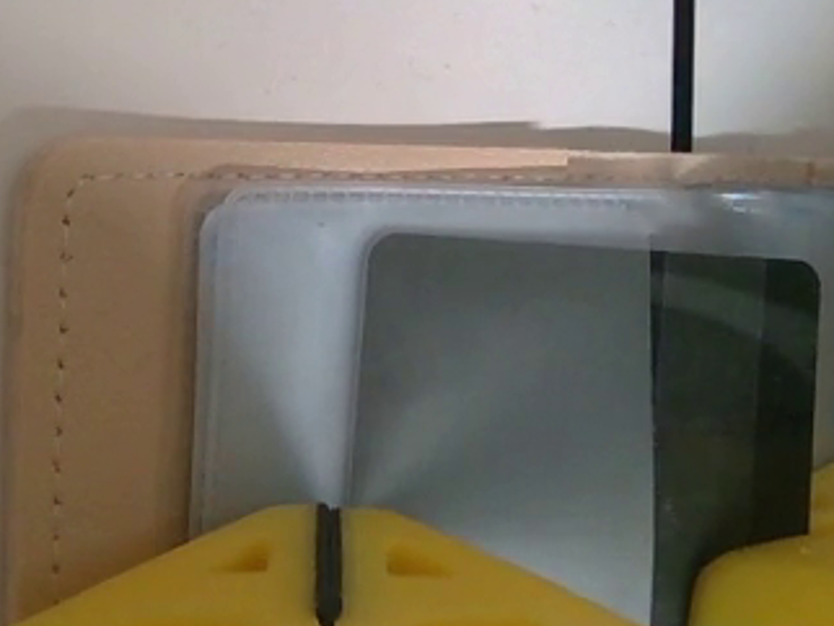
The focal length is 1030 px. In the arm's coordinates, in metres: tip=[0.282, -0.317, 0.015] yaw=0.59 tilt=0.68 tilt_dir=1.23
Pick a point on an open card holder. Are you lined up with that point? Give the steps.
Open card holder: at (99, 342)
Going straight down, the gripper lands at: (285, 532)
Error right in the picture ~ -0.019 m
Error up in the picture ~ 0.021 m
Picture right, in the arm's axes = (cos(yaw), sin(yaw)) = (cos(0.59), sin(0.59)) = (0.831, 0.556)
Picture up, in the arm's axes = (-sin(yaw), cos(yaw)) = (-0.556, 0.831)
Move = error right * picture right + error up * picture up = -0.019 * (0.831, 0.556) + 0.021 * (-0.556, 0.831) = (-0.027, 0.007) m
Goal = tip + move = (0.282, -0.317) + (-0.027, 0.007) = (0.255, -0.310) m
Distance to move = sqrt((-0.027)**2 + 0.007**2) = 0.028 m
Lined up (within 0.02 m)? 0.028 >= 0.02, so no
